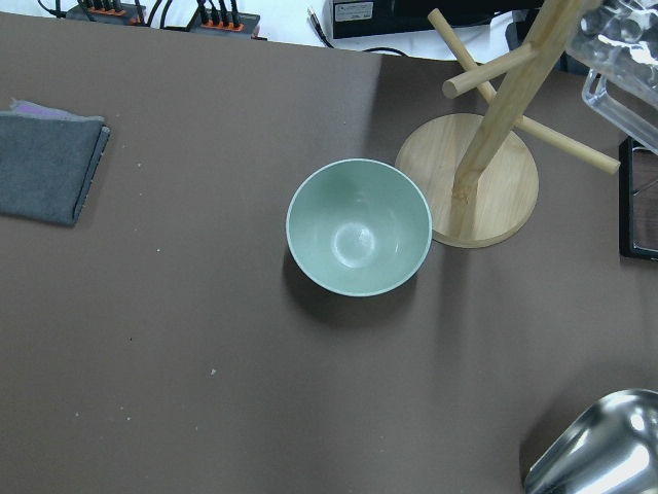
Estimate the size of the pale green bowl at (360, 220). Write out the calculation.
Real size: about 13.2 cm
Edges: (308, 177), (408, 277)
Size in the image = sqrt((408 - 308)^2 + (277 - 177)^2) = 141 px
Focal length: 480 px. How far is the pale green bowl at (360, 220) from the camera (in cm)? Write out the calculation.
Depth = focal length * real size / size in the image = 480 * 13.2 / 141 = 44.9 cm
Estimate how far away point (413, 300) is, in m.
0.473
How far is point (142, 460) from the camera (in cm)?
43.8
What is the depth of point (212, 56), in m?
0.562
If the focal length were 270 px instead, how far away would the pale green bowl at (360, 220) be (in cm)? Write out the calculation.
Depth = focal length * real size / size in the image = 270 * 13.2 / 141 = 25.3 cm
